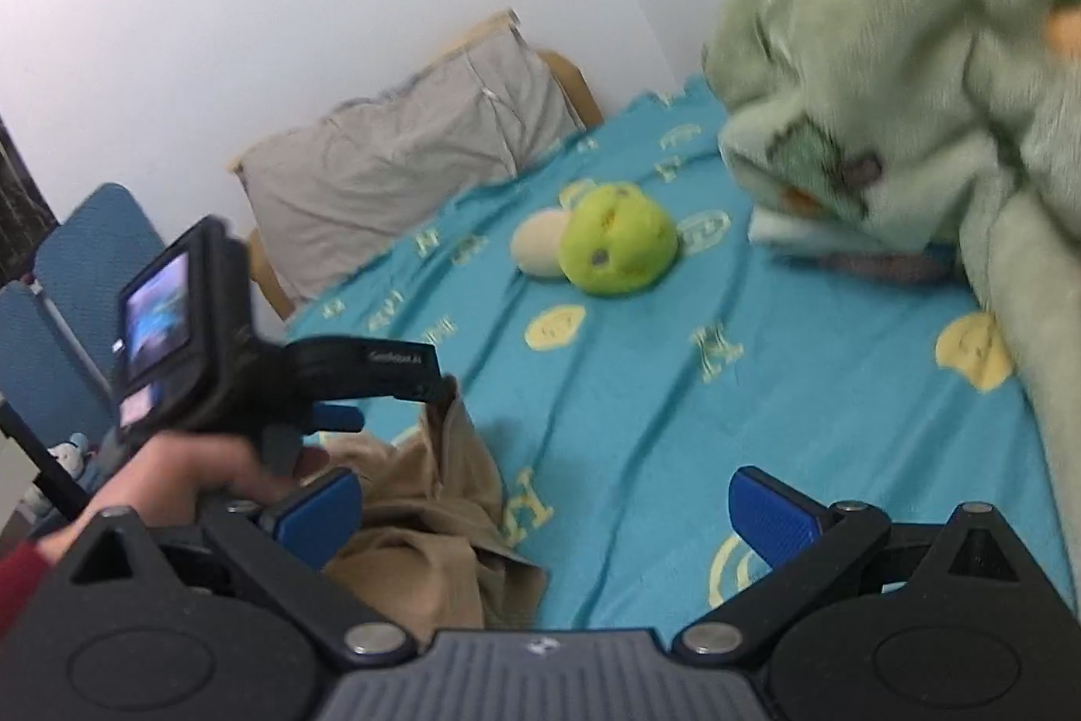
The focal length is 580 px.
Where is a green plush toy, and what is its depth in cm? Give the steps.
Position in the image: (615, 244)
Edges: (578, 203), (617, 294)
Apparent span = √((617 - 578)² + (294 - 203)²) = 99 px
True span ≈ 9.7 cm
Distance = focal length · true span / apparent span = 580 · 9.7 / 99 = 56.8 cm
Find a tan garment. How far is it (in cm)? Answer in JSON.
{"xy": [430, 559], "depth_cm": 26.5}
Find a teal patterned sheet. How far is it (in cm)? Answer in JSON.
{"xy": [620, 416], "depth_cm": 41.2}
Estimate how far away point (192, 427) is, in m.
0.20
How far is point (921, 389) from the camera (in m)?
0.30
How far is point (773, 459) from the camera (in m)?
0.32
